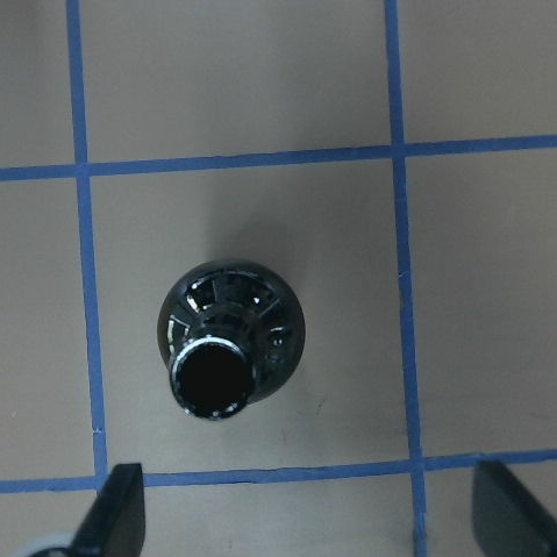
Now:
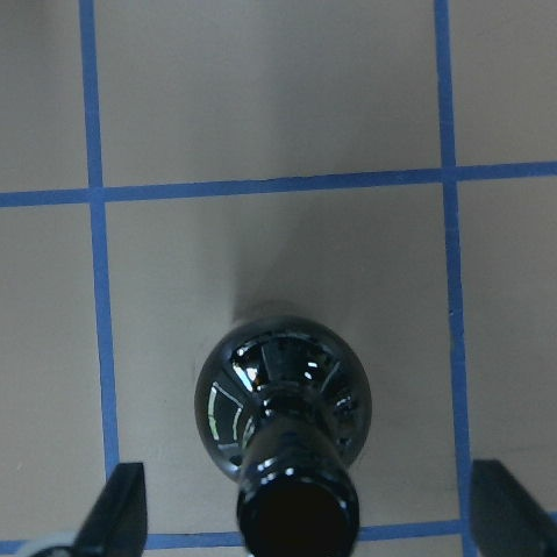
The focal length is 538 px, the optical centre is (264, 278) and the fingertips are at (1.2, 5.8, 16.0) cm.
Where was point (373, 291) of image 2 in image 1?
[332, 255]
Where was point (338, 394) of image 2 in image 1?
[275, 323]
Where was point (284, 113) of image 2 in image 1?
[250, 96]
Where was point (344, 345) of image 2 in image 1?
[288, 288]
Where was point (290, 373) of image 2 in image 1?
[234, 298]
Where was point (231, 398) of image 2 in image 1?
[183, 323]
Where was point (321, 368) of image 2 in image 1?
[263, 301]
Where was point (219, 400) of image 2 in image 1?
[175, 329]
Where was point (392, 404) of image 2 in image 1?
[347, 356]
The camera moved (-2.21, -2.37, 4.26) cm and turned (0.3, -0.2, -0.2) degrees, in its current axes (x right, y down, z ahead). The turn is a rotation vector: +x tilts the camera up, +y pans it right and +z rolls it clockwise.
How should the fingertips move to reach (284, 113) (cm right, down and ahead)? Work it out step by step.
Match in image 1: (250, 96)
Lens distortion: small
Corrected for the turn = (250, 96) rotated by (-0.3, 0.2, 0.2) degrees = (253, 99)
Disparity in x = 253 - 284 = -31 px
Pixels from centre = 253 - 264 = -11 px
Depth = (focal length * move right - pixels from centre * move ahead) / disparity = (538 * (-2.21) - (-11) * 4.26) / (-31) = (-1188.98 - (-46.86)) / (-31) = -1142.12 / (-31) = 36.8 cm
Right of the camera = (x - centre x) * depth / focal length = (284 - 264) * 36.8 / 538 = 1.4 cm
Down from the camera = (y - centre y) * depth / focal length = (113 - 278) * 36.8 / 538 = -11.3 cm
From the fingertips = (right, down, depth) - fingertips = (1.4, -11.3, 36.8) - (1.2, 5.8, 16.0) = (0.2, -17.1, 20.8) cm
Between the fingers? no
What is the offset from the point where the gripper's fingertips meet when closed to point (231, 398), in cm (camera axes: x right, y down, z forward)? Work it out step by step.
Match in image 1: (183, 323)
Lens distortion: small
Corrected for the turn = (183, 323) rotated by (-0.3, 0.2, 0.2) degrees = (185, 326)
Disparity in y = 326 - 398 = -72 px
Pixels from centre = 326 - 278 = 48 px
Depth = (focal length * move down - pixels from centre * move ahead) / disparity = (538 * (-2.37) - 48 * 4.26) / (-72) = (-1275.06 - 204.48) / (-72) = -1479.54 / (-72) = 20.5 cm
Right of the camera = (x - centre x) * depth / focal length = (231 - 264) * 20.5 / 538 = -1.3 cm
Down from the camera = (y - centre y) * depth / focal length = (398 - 278) * 20.5 / 538 = 4.6 cm
From the fingertips = (right, down, depth) - fingertips = (-1.3, 4.6, 20.5) - (1.2, 5.8, 16.0) = (-2.5, -1.2, 4.5) cm
Between the fingers? no
